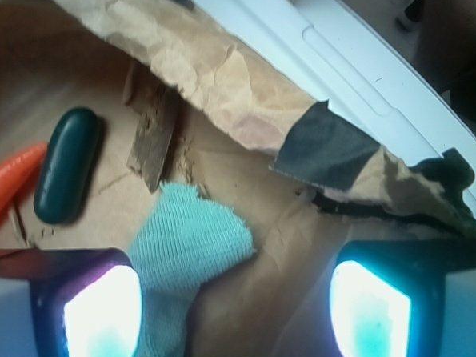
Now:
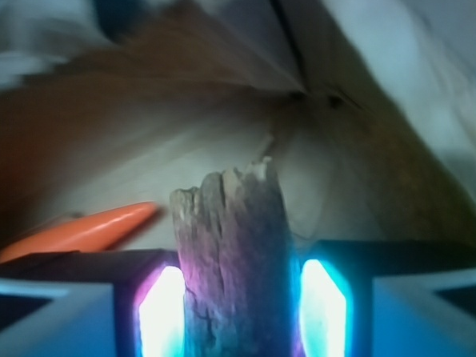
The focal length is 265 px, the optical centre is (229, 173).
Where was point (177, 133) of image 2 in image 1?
[51, 92]
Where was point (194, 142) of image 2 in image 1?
[69, 96]
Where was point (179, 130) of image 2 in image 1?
[53, 89]
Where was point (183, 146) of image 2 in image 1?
[60, 101]
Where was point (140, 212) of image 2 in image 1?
[28, 163]
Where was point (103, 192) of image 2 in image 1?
out of view
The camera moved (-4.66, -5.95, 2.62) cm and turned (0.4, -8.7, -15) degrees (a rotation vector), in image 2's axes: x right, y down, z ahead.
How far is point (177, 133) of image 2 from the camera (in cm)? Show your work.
Match in image 1: (51, 92)
Lens distortion: too large to triangulate
Depth by eye ≈ 17.7 cm
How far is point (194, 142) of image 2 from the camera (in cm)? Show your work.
Match in image 1: (69, 96)
Lens distortion: too large to triangulate
Depth by eye ≈ 17.7 cm
